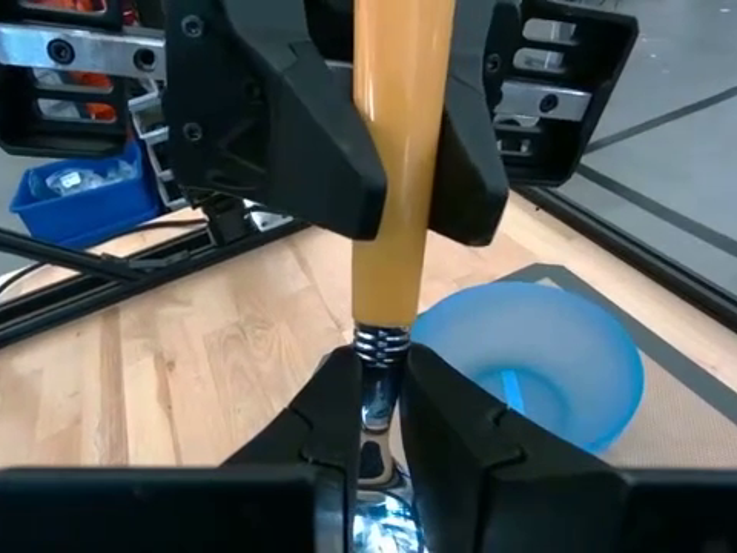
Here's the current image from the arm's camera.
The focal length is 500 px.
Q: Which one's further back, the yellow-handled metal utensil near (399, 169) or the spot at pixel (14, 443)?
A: the spot at pixel (14, 443)
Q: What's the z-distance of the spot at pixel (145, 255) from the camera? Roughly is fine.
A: 66 cm
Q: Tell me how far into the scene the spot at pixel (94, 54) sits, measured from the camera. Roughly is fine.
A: 12 cm
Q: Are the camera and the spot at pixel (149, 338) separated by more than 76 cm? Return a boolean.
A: false
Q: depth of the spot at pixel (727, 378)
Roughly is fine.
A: 43 cm
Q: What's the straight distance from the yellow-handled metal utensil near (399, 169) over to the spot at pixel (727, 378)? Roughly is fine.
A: 45 cm
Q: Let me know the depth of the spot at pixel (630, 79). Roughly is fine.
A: 294 cm
